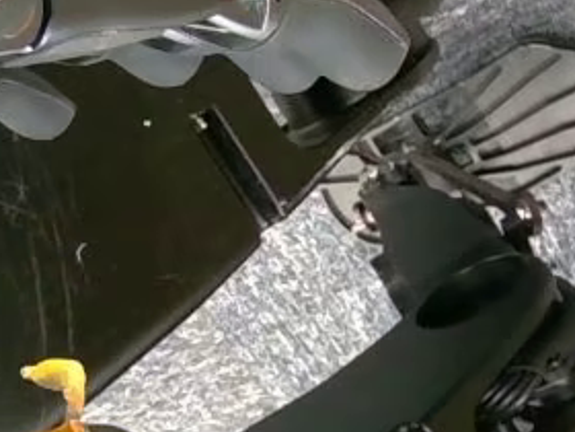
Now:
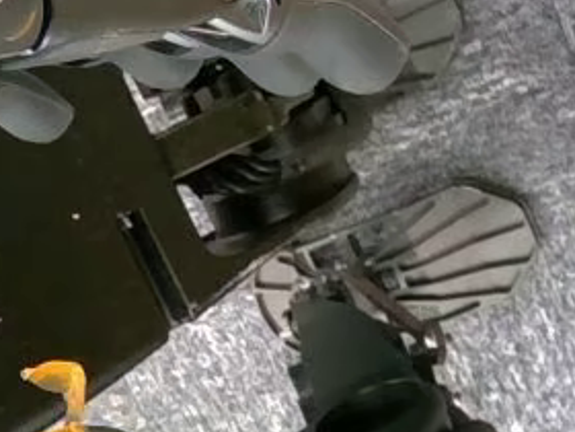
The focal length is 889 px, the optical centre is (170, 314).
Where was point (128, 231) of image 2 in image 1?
[203, 132]
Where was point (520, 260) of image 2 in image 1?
out of view
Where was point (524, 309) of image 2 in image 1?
out of view
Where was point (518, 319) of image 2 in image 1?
out of view
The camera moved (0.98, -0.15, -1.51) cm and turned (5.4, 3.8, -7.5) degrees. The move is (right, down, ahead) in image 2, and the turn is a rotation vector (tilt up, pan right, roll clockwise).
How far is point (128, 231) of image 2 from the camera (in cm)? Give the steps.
Same point in image 1: (203, 132)
Lens distortion: small
Corrected for the turn = (203, 132) rotated by (-5.4, -3.8, 7.5) degrees = (162, 220)
Shift in x = 162 − 128 = 34 px
Pixels from centre = 162 − 170 = -8 px
Depth = (focal length × move right − pixels from centre × move ahead) ÷ shift = (889 × 0.98 − (-8) × (-1.51)) ÷ 34 = (871.22 − 12.08) ÷ 34 = 859.14 ÷ 34 = 25.3 cm
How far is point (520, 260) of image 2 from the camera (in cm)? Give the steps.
Same point in image 1: out of view, so can't triangulate
Depth ≈ 65.6 cm
